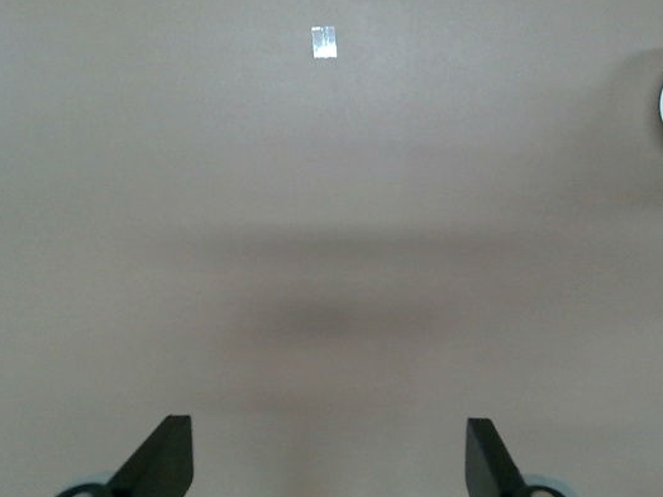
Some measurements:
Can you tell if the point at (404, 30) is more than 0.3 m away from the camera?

Yes.

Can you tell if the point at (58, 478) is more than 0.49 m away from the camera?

Yes.

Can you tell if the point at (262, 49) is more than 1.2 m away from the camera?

No.

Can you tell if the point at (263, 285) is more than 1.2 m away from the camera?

No.

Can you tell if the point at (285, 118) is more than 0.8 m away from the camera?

No.

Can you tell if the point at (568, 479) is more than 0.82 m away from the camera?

No.

